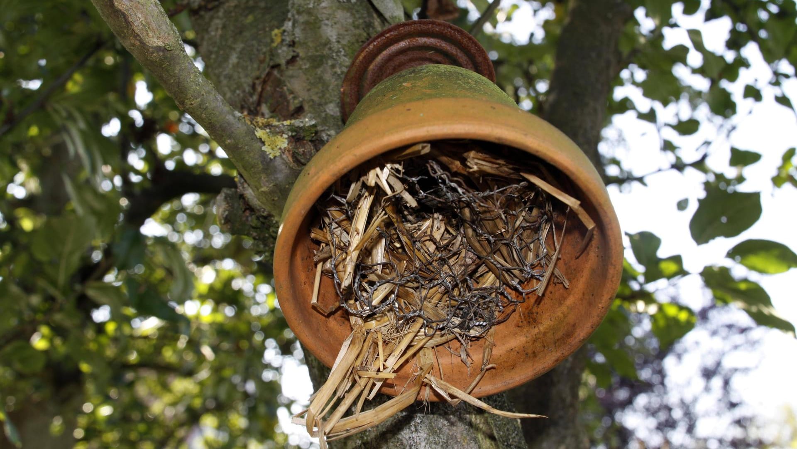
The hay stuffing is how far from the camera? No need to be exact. about 15 inches
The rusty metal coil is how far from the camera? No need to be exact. about 16 inches
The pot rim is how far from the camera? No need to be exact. about 12 inches
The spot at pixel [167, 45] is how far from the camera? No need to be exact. about 13 inches
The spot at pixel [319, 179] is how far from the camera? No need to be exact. about 12 inches
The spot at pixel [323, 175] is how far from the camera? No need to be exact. about 12 inches
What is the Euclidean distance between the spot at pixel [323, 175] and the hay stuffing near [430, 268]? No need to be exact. about 4 inches
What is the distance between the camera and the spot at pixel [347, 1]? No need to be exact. about 19 inches
